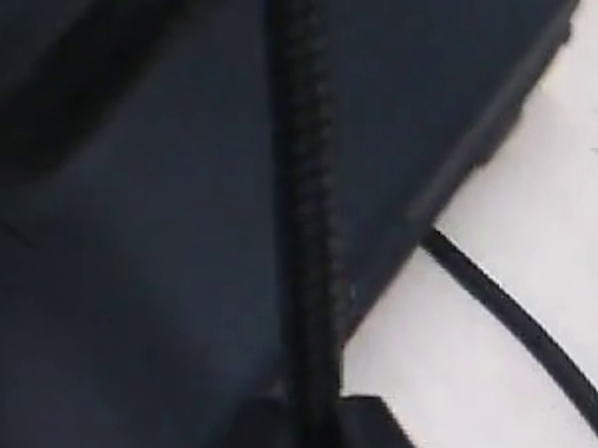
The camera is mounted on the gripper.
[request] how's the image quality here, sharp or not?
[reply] It's soft and blurry, with little detail in the dark areas.
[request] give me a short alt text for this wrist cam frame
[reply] Close-up of dark object and cables
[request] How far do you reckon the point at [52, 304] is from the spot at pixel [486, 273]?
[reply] 0.146 m.
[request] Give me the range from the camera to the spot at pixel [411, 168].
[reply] 0.255 m.
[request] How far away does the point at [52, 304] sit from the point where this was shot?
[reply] 0.225 m.
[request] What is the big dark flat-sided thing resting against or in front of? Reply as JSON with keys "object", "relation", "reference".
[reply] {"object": "large dark flat-sided object", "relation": "in front of", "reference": "white surface"}
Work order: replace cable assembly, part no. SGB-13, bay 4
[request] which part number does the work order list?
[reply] The work order lists part number SGB-13.
